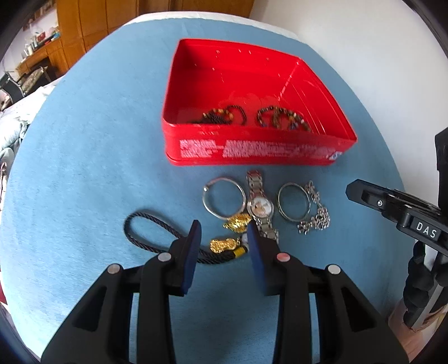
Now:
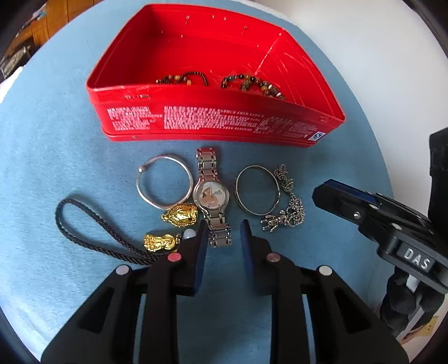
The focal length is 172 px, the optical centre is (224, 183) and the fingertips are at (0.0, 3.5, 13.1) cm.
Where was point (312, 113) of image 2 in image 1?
[331, 139]
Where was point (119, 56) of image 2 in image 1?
[173, 92]
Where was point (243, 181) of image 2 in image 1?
[283, 195]
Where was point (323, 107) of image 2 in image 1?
[339, 130]
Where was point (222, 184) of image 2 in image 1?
[267, 198]
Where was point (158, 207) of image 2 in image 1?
[220, 218]
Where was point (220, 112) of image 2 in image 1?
[266, 144]
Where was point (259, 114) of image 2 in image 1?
[293, 144]
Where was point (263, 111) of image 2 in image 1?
[296, 142]
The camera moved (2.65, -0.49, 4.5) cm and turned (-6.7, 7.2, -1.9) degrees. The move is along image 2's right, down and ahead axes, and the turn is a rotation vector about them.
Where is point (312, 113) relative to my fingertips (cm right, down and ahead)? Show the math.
Match in image 1: (331, 139)
Lens distortion: too large to triangulate
Depth ≈ 13.1 cm
Right of the camera ≈ 8.0 cm
Down from the camera ≈ -6.3 cm
Offset = (right, down, depth) − fingertips = (8.0, -6.3, 13.1) − (0.0, 3.5, 13.1) = (8.0, -9.8, 0.0) cm
Would closing now pinch that exact spot? no
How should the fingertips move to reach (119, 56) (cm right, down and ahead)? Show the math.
Match in image 1: (173, 92)
Lens distortion: too large to triangulate
Depth ≈ 11.2 cm
Right of the camera ≈ -10.6 cm
Down from the camera ≈ -12.7 cm
Offset = (right, down, depth) − fingertips = (-10.6, -12.7, 11.2) − (0.0, 3.5, 13.1) = (-10.6, -16.2, -1.9) cm
Would closing now pinch that exact spot? no
